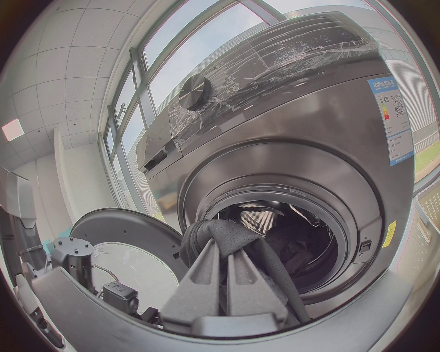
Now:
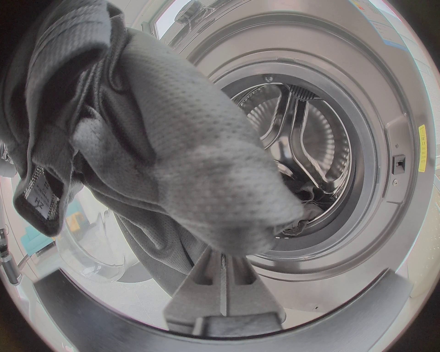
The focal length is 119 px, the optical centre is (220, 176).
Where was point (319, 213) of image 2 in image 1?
[310, 260]
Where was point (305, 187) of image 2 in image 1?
[300, 241]
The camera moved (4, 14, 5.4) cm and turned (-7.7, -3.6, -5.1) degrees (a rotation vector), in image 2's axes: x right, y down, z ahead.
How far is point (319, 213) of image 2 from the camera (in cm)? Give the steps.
Match in image 1: (310, 260)
Lens distortion: too large to triangulate
Depth by eye ~ 19.5 cm
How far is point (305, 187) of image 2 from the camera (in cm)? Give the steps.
Match in image 1: (300, 241)
Lens distortion: too large to triangulate
Depth by eye ~ 22.5 cm
